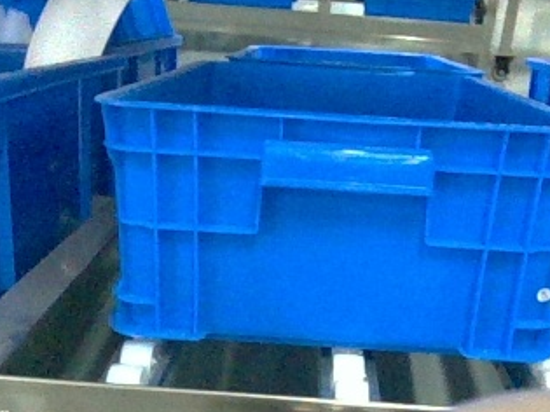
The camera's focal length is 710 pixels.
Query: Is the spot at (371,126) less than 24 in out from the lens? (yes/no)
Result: Yes
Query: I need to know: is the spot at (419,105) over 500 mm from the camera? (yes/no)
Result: Yes
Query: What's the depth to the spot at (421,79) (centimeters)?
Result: Estimated at 83.2 cm.
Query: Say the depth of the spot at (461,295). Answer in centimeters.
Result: It's about 47.3 cm away.
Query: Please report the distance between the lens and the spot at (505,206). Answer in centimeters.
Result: Depth: 44.8 cm.
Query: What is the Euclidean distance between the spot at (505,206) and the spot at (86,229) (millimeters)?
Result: I get 404 mm.
